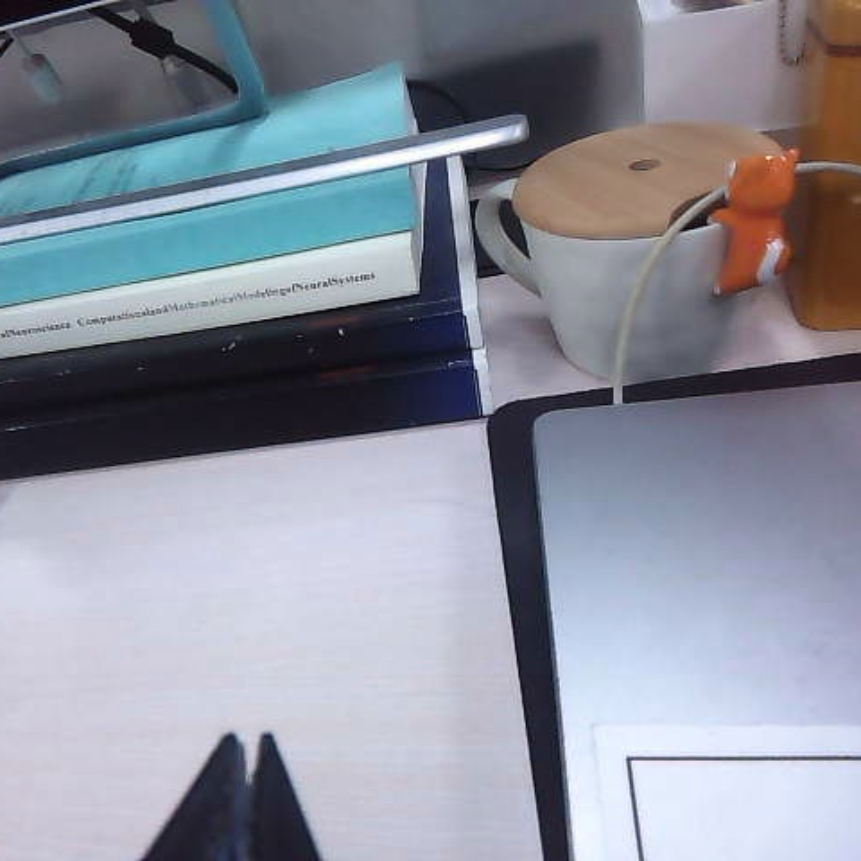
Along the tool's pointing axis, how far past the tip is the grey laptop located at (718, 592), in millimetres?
108
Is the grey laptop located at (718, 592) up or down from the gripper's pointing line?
down
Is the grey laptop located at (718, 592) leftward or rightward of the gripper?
right
